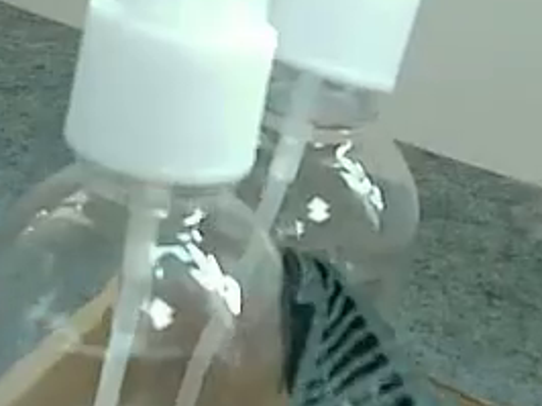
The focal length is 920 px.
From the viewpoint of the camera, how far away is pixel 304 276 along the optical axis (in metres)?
0.12

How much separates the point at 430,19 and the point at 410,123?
0.132 feet

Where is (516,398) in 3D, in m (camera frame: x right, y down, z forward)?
(0.061, 0.048, 0.247)

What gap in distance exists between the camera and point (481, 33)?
1.037 ft

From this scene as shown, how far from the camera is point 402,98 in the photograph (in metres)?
0.34

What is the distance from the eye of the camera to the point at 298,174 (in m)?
0.13

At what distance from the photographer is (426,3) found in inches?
12.49

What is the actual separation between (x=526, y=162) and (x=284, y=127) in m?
0.22

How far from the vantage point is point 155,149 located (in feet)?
0.35

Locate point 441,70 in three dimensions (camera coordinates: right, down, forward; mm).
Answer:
(59, -46, 327)

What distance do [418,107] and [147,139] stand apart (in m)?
0.24

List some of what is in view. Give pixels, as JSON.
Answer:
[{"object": "capped bottle", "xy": [168, 200]}]

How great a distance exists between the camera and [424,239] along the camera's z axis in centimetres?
29.6

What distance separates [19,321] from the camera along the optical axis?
11.4cm

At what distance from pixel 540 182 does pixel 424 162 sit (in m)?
0.04
